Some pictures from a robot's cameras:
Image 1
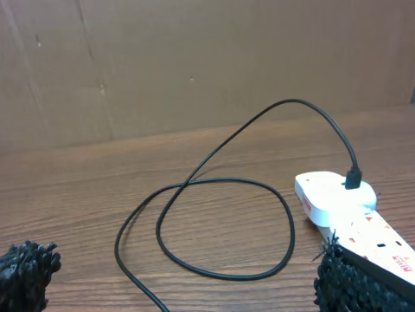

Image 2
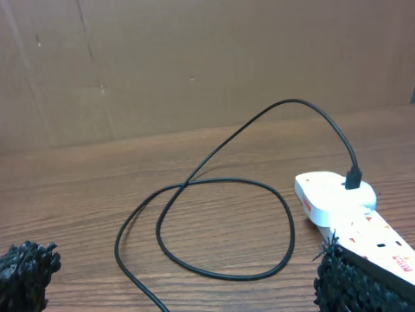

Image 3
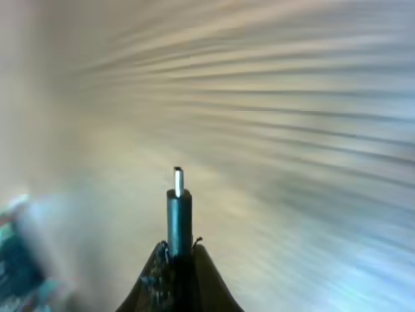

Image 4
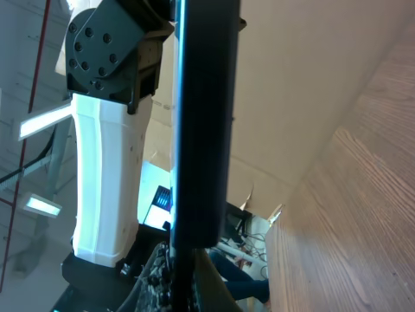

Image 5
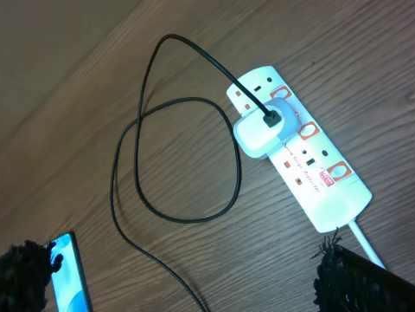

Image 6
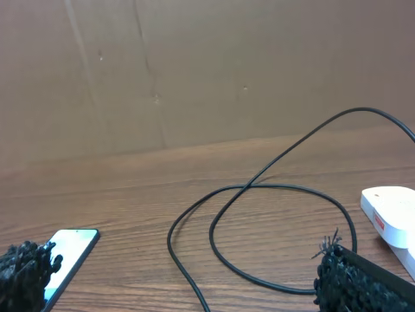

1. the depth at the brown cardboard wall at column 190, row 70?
about 0.585 m
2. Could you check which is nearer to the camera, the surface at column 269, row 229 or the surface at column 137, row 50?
the surface at column 269, row 229
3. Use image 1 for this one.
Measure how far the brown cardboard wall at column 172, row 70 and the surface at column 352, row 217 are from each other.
about 0.427 m
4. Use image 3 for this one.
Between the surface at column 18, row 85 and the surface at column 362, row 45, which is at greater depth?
the surface at column 18, row 85
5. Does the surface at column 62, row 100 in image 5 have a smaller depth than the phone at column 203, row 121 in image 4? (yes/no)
no
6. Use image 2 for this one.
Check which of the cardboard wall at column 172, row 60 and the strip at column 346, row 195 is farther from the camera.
the cardboard wall
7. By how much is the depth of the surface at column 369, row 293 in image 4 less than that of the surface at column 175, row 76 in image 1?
0.143 m
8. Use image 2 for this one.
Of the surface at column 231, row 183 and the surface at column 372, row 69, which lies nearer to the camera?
the surface at column 231, row 183
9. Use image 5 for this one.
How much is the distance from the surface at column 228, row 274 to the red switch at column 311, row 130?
about 0.207 m
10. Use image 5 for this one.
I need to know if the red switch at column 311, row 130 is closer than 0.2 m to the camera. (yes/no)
no
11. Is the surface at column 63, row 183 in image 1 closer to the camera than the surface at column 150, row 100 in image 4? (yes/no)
no
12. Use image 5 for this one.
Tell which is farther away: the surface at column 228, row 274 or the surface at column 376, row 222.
the surface at column 228, row 274
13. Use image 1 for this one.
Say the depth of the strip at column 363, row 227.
about 0.300 m
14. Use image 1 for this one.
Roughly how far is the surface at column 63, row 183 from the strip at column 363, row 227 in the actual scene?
about 0.465 m
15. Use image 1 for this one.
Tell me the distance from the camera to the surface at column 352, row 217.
about 0.304 m
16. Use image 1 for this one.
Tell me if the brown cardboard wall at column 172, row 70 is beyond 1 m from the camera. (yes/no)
no
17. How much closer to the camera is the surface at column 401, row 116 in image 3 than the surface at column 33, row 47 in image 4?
3.007 m
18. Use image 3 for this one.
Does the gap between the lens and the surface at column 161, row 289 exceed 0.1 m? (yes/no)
no
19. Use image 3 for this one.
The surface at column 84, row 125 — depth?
about 0.300 m
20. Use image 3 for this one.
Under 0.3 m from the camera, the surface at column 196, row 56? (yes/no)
yes
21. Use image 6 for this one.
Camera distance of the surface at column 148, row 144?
about 0.667 m
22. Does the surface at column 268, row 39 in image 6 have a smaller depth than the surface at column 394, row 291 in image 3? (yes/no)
no
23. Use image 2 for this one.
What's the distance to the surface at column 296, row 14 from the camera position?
about 0.544 m
